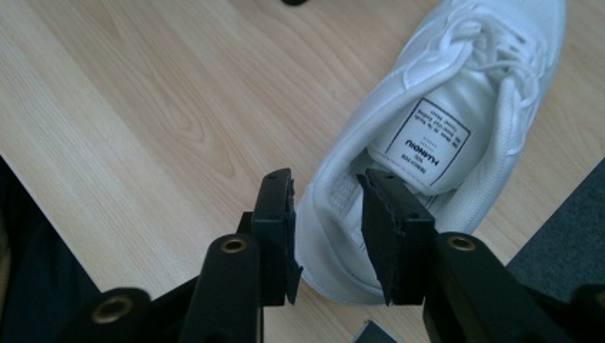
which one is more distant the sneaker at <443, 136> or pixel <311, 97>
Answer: pixel <311, 97>
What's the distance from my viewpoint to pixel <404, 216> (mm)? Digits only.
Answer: 74
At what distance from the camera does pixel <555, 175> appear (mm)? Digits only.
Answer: 240
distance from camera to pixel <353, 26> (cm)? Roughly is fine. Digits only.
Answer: 26
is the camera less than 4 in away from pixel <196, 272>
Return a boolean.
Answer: false
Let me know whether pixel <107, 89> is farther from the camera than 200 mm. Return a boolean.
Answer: true
